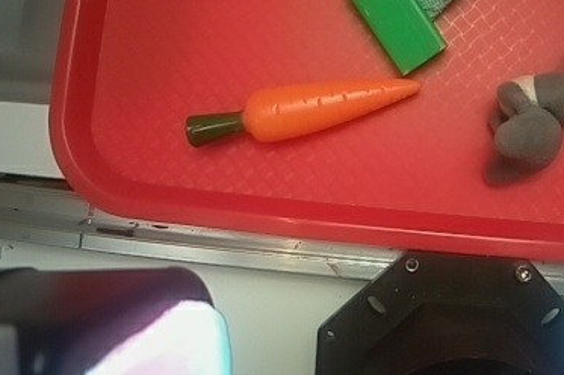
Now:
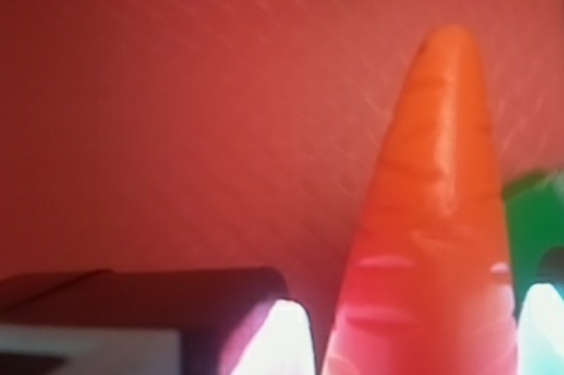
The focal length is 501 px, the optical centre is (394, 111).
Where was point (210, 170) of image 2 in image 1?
out of view
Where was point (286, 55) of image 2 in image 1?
out of view
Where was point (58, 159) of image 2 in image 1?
out of view
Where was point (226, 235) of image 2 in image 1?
out of view
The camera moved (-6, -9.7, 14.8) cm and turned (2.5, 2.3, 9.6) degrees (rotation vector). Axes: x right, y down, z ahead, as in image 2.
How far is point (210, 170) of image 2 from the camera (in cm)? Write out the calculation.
Match in image 1: out of view, so can't triangulate
Depth by eye ≈ 15.9 cm
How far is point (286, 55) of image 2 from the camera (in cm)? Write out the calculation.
Match in image 1: out of view, so can't triangulate
Depth by eye ≈ 16.3 cm
